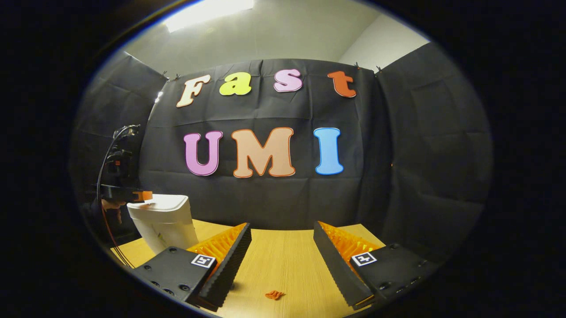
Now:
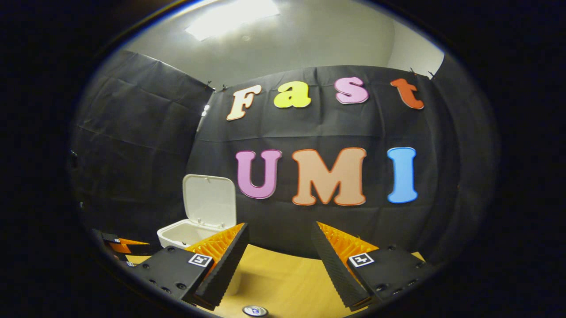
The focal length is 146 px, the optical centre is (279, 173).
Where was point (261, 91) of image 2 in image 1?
[209, 80]
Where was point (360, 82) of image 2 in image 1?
[297, 73]
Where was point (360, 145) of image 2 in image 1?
[289, 126]
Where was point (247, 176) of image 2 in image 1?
[194, 155]
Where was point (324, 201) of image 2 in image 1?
[260, 173]
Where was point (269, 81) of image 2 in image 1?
[218, 71]
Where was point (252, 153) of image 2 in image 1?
[197, 135]
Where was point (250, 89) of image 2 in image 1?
[200, 78]
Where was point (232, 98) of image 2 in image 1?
[183, 86]
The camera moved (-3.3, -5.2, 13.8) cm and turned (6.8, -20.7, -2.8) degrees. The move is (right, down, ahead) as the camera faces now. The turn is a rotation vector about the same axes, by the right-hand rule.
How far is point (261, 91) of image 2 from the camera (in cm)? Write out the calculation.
Same point in image 1: (209, 80)
Lens distortion: too large to triangulate
Depth ≈ 90.7 cm
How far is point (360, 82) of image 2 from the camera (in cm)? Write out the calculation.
Same point in image 1: (297, 73)
Lens distortion: too large to triangulate
Depth ≈ 62.7 cm
